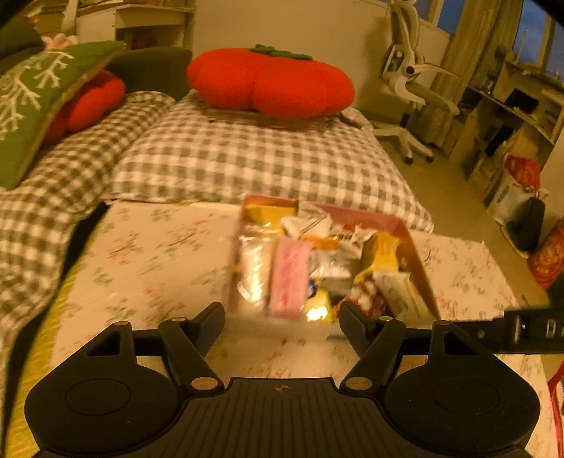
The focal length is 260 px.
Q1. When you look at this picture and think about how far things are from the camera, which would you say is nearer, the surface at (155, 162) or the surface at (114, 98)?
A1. surface at (155, 162)

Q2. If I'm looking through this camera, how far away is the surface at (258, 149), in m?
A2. 0.413

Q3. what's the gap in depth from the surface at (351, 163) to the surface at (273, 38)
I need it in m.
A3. 1.149

